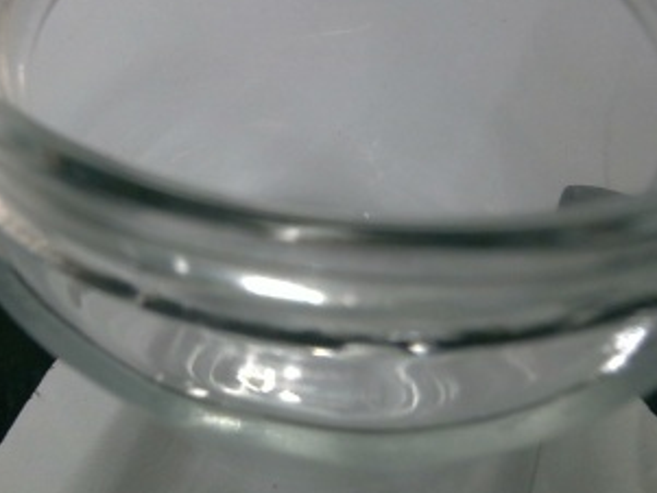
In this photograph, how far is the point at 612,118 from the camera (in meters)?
0.179

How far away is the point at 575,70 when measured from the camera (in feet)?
0.628

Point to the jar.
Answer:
(315, 256)

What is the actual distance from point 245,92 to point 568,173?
0.380 ft

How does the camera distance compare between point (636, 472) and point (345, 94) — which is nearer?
point (636, 472)

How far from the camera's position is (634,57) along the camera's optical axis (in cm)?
19.9

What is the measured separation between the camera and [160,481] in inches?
4.24

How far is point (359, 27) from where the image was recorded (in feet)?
0.650

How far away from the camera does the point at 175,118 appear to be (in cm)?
16.5

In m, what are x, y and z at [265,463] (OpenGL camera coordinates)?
(-0.012, -0.042, -0.091)

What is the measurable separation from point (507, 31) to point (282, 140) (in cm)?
11.1

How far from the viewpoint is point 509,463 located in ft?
0.356

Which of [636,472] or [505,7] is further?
[505,7]

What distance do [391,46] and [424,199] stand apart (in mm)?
76

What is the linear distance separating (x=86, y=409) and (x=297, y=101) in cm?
12.2

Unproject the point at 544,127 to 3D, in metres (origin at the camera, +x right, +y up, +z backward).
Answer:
(0.076, 0.042, -0.175)

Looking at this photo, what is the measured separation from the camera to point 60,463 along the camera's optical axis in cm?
10.7

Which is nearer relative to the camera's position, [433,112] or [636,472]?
[636,472]
